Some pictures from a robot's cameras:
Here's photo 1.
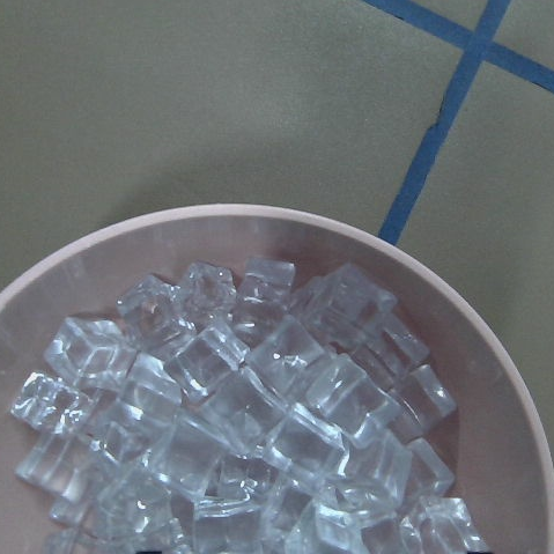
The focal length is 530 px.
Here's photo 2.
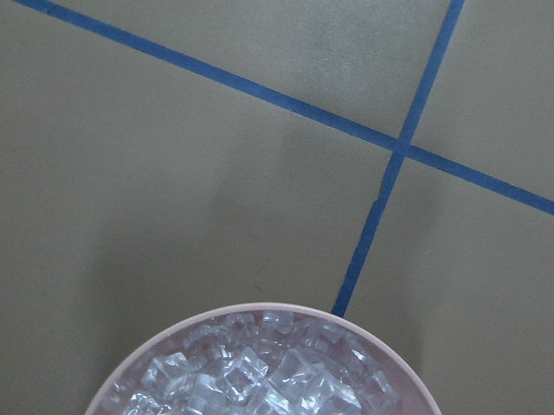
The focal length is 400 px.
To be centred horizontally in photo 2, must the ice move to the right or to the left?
Right.
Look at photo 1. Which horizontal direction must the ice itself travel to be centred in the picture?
Right.
